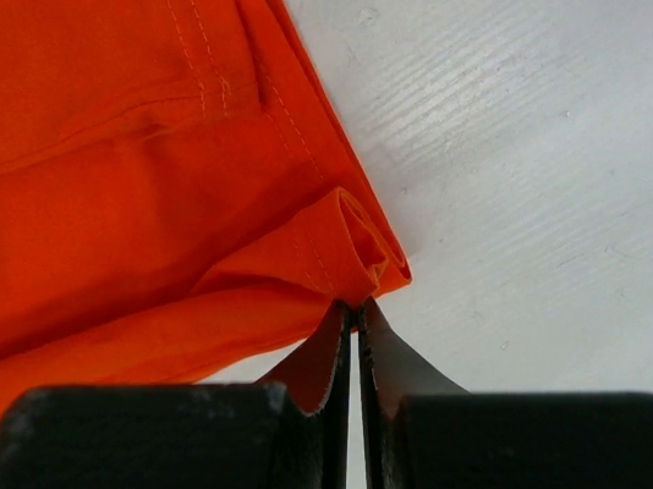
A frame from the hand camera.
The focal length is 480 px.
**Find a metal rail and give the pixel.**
The camera can't see the metal rail from here.

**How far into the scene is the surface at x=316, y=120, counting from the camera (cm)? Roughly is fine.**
16 cm

